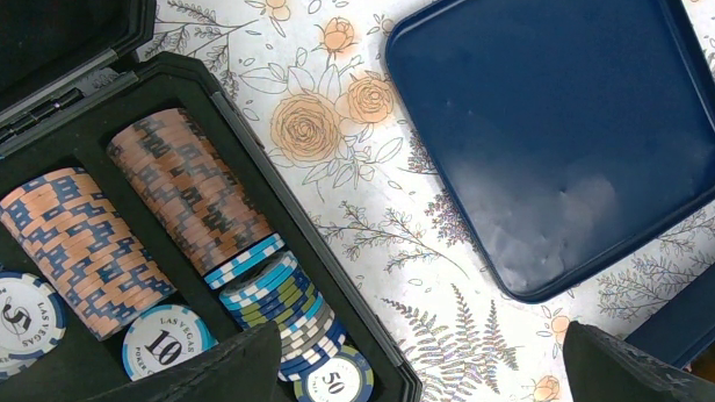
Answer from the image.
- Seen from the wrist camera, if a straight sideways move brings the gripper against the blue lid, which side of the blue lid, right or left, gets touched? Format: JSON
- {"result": "left"}
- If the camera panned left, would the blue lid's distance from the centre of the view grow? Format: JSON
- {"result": "yes"}
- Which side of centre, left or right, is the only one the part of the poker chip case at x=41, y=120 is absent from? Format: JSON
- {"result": "right"}
